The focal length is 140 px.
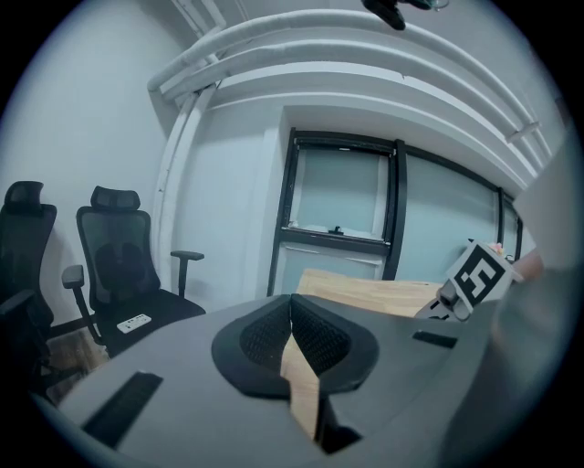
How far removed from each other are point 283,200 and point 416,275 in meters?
1.347

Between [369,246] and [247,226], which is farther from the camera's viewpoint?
[369,246]

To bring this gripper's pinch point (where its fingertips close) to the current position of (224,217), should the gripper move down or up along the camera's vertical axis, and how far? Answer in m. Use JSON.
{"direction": "up", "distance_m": 0.149}

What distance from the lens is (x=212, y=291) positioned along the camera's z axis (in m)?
0.930

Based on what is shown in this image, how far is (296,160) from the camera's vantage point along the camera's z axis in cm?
107.5

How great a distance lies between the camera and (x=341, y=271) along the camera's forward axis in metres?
1.053

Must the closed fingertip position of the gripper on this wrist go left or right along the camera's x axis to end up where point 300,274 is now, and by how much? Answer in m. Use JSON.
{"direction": "right", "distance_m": 0.074}

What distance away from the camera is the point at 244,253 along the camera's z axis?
2.799 feet

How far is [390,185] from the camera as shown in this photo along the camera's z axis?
92.5cm

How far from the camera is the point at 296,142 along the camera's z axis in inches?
40.72

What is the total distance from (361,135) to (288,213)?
90.7 cm

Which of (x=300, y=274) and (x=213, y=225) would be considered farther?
(x=300, y=274)

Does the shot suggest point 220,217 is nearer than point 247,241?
No

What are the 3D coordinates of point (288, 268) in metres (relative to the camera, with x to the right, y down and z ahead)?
(-0.018, 0.318, 1.145)

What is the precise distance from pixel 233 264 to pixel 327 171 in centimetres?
102.8

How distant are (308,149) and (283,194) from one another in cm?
46.3

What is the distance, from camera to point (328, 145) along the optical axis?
1.001 meters

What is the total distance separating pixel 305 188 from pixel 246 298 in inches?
37.39

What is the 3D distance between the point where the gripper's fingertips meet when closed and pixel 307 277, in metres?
0.527

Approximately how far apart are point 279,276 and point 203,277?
62.0cm

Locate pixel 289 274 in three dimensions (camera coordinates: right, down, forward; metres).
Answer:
(-0.010, 0.375, 1.146)

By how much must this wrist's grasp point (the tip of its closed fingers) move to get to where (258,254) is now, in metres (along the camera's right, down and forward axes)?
(-0.203, 0.089, 0.701)

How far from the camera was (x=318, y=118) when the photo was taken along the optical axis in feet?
2.826

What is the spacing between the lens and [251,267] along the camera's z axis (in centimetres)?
82.1

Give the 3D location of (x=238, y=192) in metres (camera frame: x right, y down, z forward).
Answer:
(-0.348, -0.257, 0.866)
